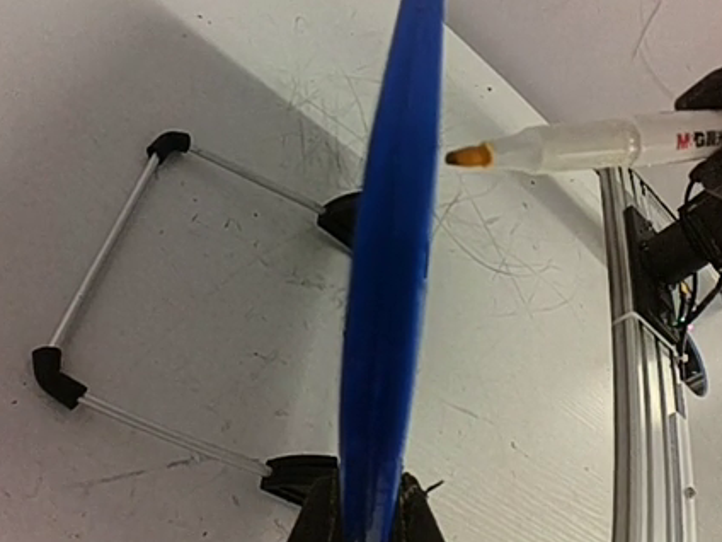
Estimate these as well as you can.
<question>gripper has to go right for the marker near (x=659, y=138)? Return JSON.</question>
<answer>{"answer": true}</answer>
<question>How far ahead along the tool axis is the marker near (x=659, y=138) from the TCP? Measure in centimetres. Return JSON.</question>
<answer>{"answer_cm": 3.0}</answer>
